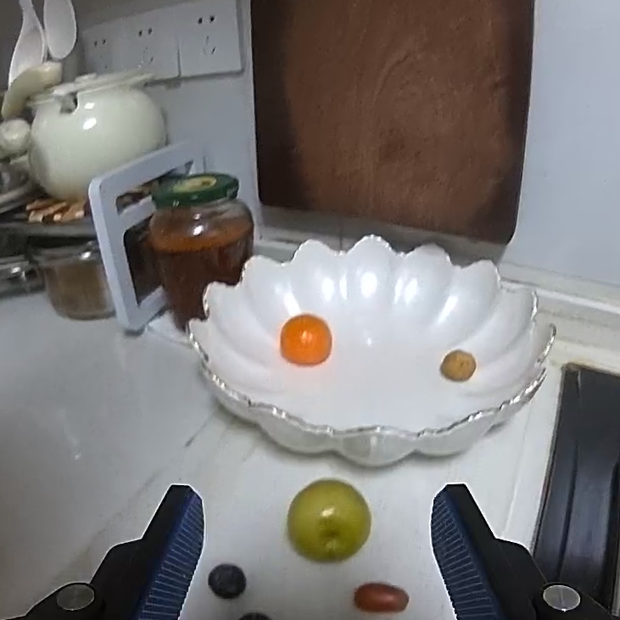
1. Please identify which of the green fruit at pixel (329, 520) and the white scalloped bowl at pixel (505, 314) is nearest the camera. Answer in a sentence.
Between the green fruit at pixel (329, 520) and the white scalloped bowl at pixel (505, 314), the lens is nearest to the green fruit.
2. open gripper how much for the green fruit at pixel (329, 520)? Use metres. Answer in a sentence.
Edge to edge, the green fruit at pixel (329, 520) spans 0.047 m.
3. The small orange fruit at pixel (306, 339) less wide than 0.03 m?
No
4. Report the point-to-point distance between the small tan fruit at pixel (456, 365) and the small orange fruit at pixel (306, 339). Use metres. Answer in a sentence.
The distance from the small tan fruit at pixel (456, 365) to the small orange fruit at pixel (306, 339) is 0.125 m.
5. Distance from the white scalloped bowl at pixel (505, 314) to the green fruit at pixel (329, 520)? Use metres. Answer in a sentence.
As the crow flies, the green fruit at pixel (329, 520) to the white scalloped bowl at pixel (505, 314) is 0.261 m.
